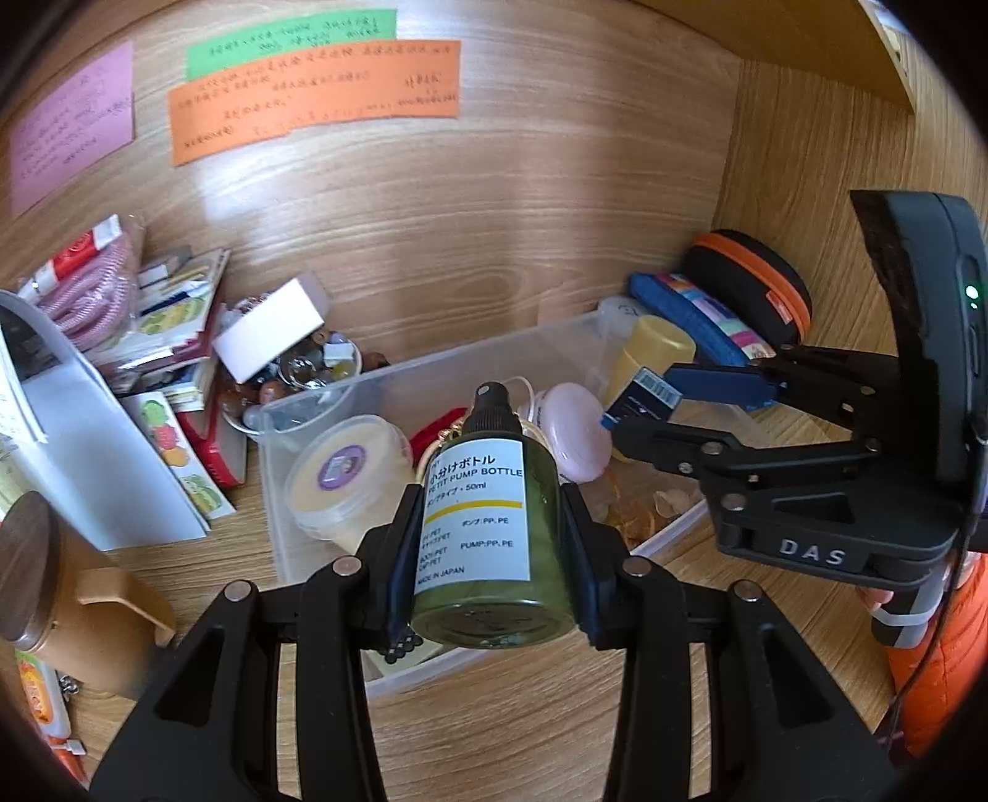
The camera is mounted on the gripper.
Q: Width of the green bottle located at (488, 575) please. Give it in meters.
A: 0.034 m
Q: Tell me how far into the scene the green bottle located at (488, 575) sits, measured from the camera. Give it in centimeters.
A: 7.2 cm
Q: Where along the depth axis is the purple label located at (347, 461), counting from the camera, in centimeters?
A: 16.4 cm
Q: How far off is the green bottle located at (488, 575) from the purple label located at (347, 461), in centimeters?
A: 11.3 cm
